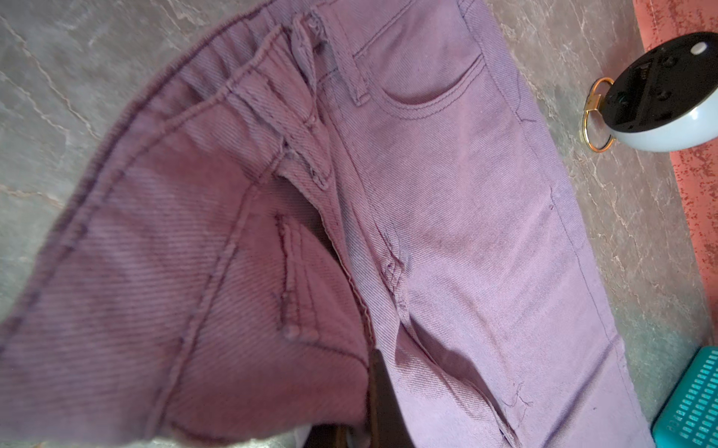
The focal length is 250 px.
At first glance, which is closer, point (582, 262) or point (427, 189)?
point (427, 189)

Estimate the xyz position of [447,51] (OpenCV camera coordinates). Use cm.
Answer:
(6.7, -11.9, 18.8)

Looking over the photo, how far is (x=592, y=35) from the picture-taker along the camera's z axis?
0.265 meters

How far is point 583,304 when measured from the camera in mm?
290

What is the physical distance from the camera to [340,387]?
7.3cm

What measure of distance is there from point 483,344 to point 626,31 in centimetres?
36.7

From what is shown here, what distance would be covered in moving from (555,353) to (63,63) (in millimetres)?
443

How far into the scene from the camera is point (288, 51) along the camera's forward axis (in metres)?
0.140

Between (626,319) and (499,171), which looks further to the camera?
(626,319)

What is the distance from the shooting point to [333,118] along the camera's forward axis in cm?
15.7

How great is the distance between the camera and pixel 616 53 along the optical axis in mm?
283

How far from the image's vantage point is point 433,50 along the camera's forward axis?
7.20 inches

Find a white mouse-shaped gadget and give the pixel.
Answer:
(668, 97)

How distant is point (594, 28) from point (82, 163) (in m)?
0.445

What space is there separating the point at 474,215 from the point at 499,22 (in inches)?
6.19

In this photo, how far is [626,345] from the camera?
35.6 cm

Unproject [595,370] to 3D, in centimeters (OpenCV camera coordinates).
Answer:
(29.9, 17.3, 31.4)
